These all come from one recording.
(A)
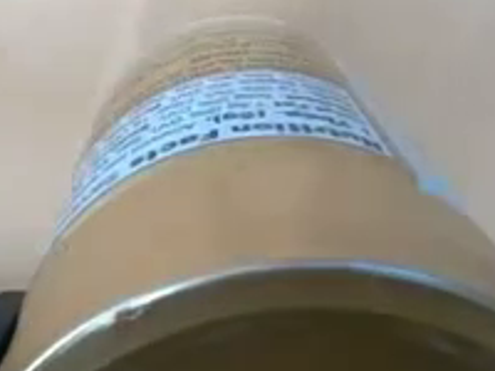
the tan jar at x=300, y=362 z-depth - 7.0 cm
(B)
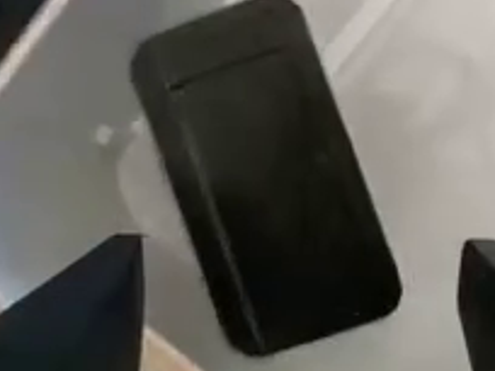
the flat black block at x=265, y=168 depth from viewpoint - 14.4 cm
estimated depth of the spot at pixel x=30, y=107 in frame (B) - 15.0 cm
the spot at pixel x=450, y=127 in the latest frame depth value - 20.2 cm
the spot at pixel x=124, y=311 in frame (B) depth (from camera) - 9.0 cm
